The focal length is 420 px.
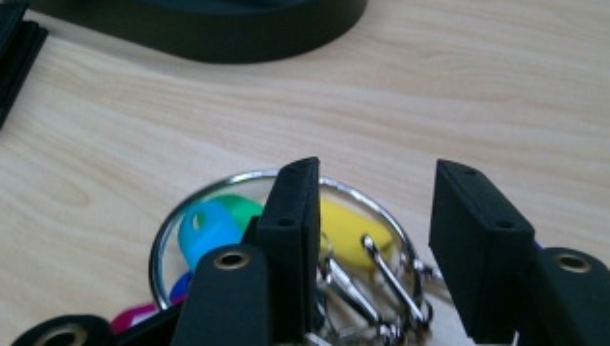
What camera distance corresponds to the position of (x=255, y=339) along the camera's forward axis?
0.179ft

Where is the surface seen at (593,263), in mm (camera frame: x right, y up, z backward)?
(48, -15, -65)

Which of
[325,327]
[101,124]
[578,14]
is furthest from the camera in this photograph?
[578,14]

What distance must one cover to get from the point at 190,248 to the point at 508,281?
103mm

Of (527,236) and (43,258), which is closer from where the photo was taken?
(527,236)

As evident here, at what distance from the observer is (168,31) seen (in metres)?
0.226

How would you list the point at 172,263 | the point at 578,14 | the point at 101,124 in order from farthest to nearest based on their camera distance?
1. the point at 578,14
2. the point at 101,124
3. the point at 172,263

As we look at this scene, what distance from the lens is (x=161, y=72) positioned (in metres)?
0.230

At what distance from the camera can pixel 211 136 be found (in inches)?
7.78

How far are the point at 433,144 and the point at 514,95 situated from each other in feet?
0.188

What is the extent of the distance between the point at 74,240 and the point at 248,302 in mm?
131

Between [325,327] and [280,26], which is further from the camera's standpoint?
[280,26]

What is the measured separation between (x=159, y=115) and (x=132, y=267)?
0.081m

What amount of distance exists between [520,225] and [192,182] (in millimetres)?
139

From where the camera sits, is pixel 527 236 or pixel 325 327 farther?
pixel 325 327

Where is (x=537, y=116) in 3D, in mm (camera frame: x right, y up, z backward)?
(113, 27, -194)

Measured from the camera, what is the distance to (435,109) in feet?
0.660

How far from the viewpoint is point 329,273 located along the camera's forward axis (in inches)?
5.45

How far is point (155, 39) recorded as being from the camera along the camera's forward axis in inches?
9.27

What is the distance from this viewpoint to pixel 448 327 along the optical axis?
134mm

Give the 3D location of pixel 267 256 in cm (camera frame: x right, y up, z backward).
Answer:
(-0.6, -1.5, -7.5)

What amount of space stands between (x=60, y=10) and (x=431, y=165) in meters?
0.232

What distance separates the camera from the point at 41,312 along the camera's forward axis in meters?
0.148
